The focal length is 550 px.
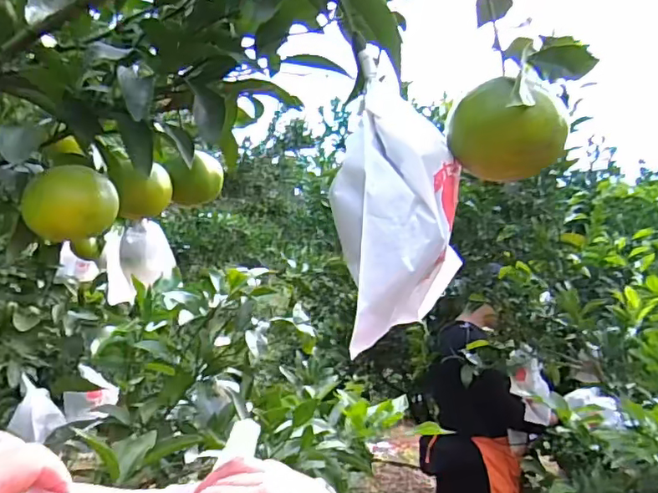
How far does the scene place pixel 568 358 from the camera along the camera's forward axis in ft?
4.777

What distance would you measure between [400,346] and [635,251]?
0.888 metres

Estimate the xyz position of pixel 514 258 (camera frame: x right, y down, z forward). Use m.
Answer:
(0.478, 0.031, 1.402)

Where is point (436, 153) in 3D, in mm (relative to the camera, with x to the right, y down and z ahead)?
(64, -55, 325)

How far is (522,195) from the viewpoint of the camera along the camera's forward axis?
1.391 m

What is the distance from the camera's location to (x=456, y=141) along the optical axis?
32.9cm

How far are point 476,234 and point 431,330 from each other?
0.717 m

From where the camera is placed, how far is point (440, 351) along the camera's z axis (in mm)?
1981

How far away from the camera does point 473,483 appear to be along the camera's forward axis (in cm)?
171.8

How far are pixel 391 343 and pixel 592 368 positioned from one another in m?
0.867

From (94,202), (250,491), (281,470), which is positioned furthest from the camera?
(94,202)

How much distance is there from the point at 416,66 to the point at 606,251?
1.326 m

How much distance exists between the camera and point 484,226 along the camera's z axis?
4.542ft

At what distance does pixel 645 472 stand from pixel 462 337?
37.29 inches

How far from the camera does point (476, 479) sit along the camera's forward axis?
1.713 m

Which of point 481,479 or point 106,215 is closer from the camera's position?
point 106,215

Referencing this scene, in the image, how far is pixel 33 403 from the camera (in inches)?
32.35

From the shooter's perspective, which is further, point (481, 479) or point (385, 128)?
point (481, 479)

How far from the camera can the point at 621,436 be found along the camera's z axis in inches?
43.39

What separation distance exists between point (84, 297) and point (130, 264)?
42.4cm

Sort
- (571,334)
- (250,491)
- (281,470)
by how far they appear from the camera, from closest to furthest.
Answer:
(250,491), (281,470), (571,334)

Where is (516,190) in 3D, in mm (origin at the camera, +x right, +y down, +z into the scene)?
(487, -147, 1414)

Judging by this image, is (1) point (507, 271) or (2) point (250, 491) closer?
(2) point (250, 491)
